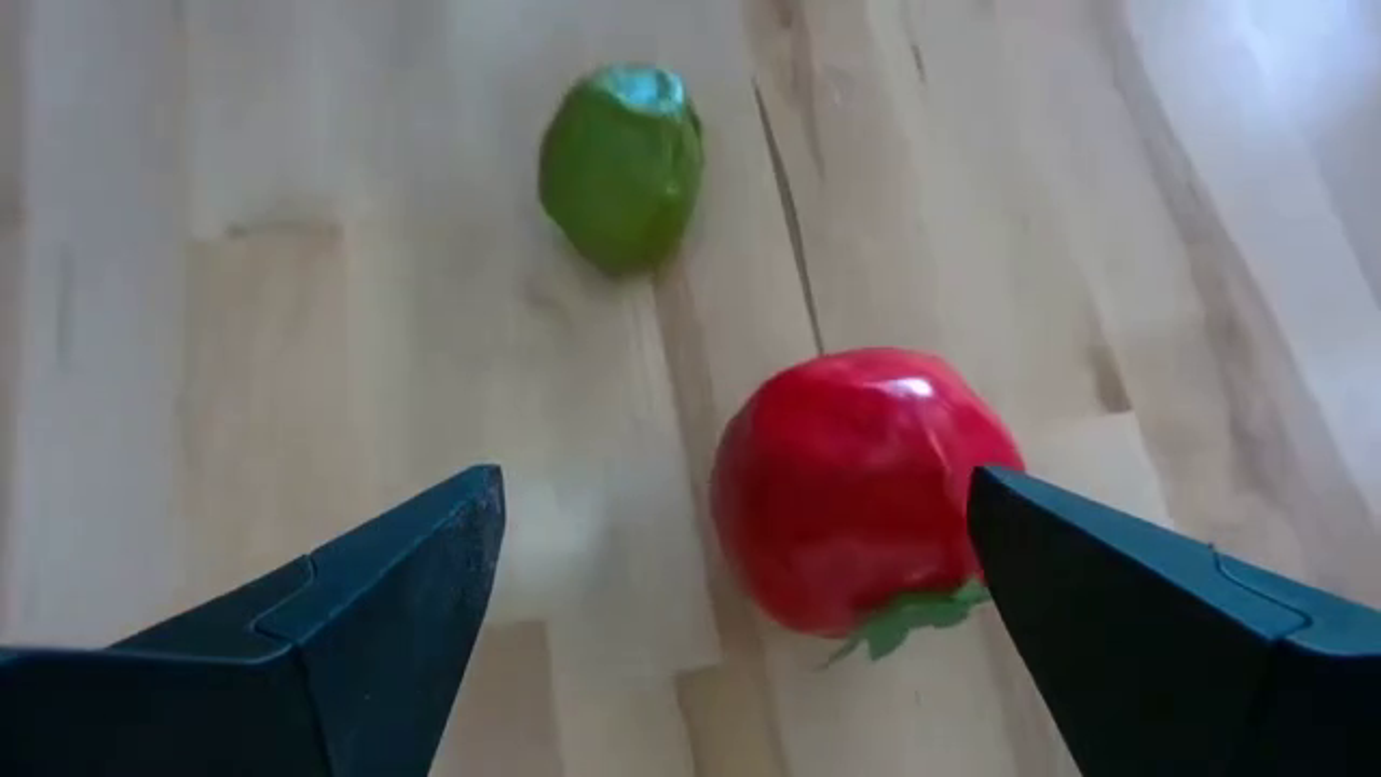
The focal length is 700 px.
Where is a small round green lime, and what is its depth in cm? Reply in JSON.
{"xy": [620, 165], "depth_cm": 17.0}
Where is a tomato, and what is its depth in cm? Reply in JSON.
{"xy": [855, 443], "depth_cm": 13.2}
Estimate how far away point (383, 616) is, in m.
0.071
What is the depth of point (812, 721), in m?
0.180
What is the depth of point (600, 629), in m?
0.183
